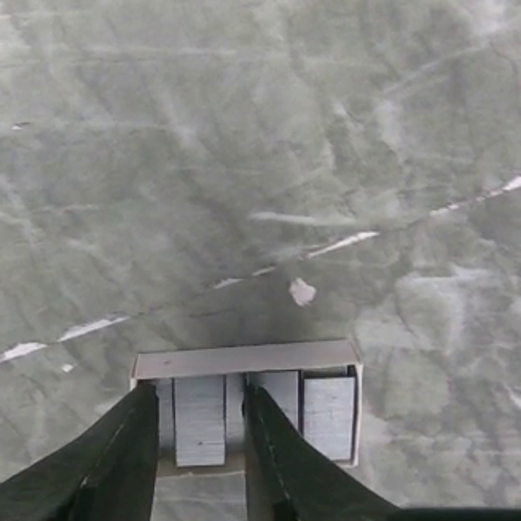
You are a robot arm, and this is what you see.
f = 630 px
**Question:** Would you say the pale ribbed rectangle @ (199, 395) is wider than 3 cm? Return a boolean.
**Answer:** False

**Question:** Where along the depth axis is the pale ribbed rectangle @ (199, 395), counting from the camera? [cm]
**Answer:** 14.7 cm

